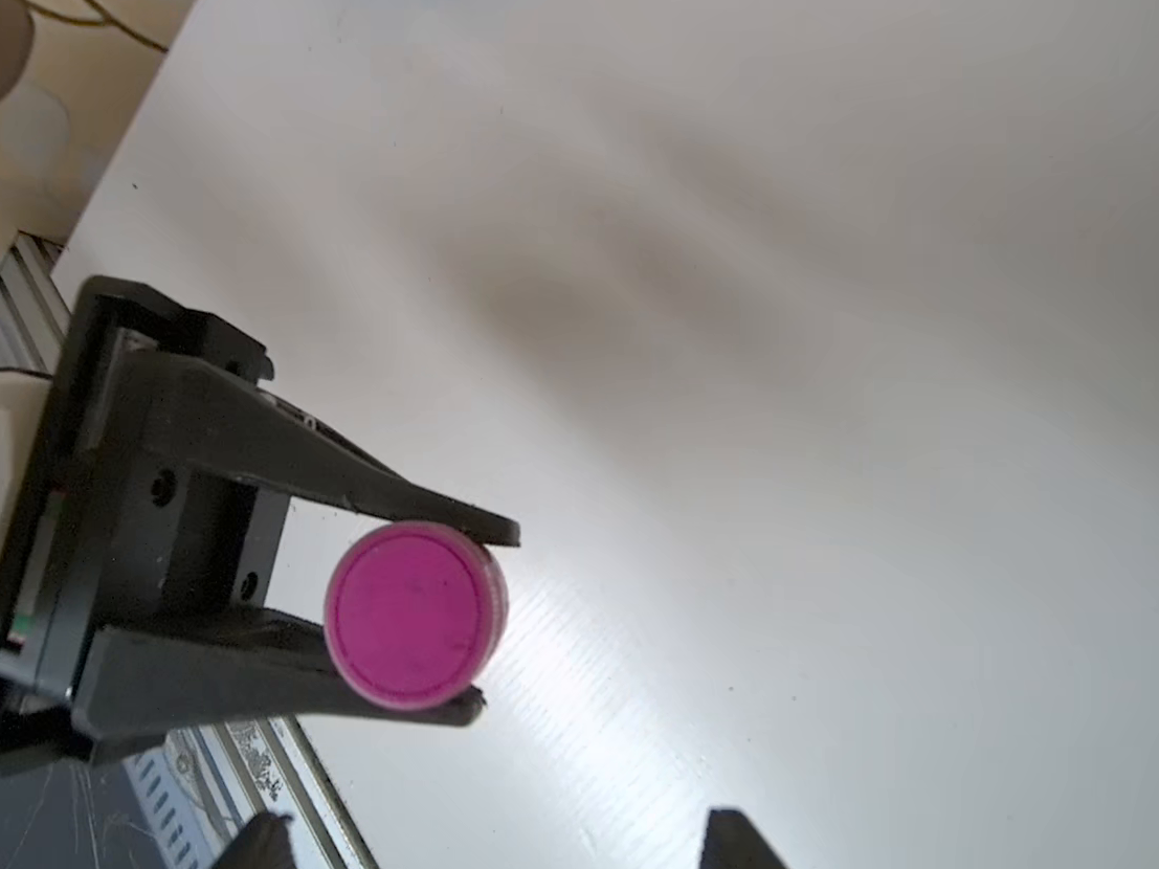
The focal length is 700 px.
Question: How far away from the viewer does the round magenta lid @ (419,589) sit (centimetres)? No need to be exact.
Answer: 15 cm

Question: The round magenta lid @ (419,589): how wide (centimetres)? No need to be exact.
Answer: 4 cm

